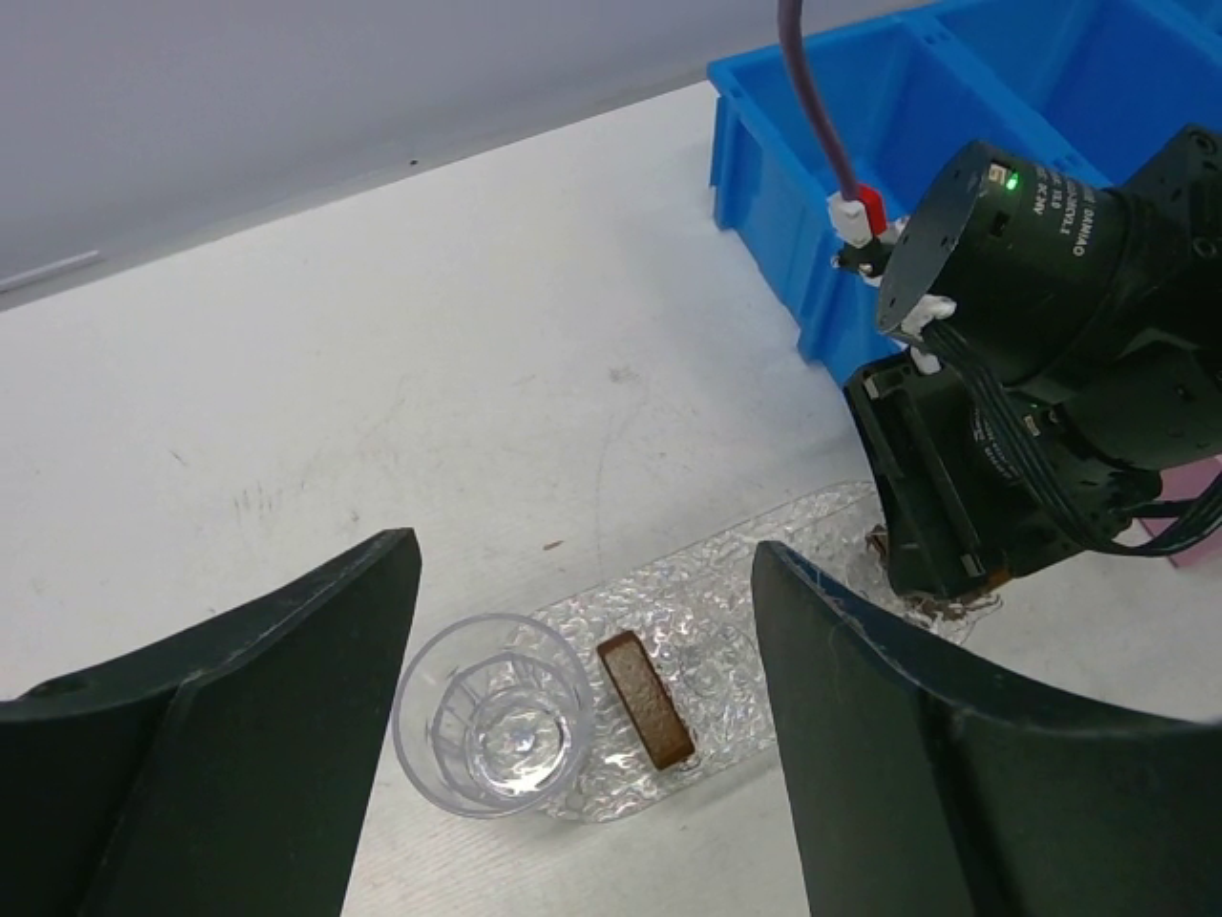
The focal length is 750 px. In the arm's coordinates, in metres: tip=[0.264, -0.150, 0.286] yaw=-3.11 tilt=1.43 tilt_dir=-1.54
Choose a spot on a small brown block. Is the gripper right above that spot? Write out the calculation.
Small brown block: pixel (642, 692)
Going straight down, the gripper lands at: (614, 778)
Error right in the picture ≈ 0.014 m
Error up in the picture ≈ 0.021 m
Picture right, in the arm's axes = (cos(yaw), sin(yaw)) = (cos(-3.11), sin(-3.11)) = (-1.000, -0.032)
Picture up, in the arm's axes = (-sin(yaw), cos(yaw)) = (0.032, -1.000)
Move = error right × picture right + error up × picture up = 0.014 × (-1.000, -0.032) + 0.021 × (0.032, -1.000) = (-0.013, -0.021) m
New position = tip + move = (0.264, -0.150) + (-0.013, -0.021) = (0.251, -0.171) m
Length of the move = √((-0.013)² + (-0.021)²) = 0.025 m
Lined up (within 0.02 m)? 0.025 ≥ 0.02, so no
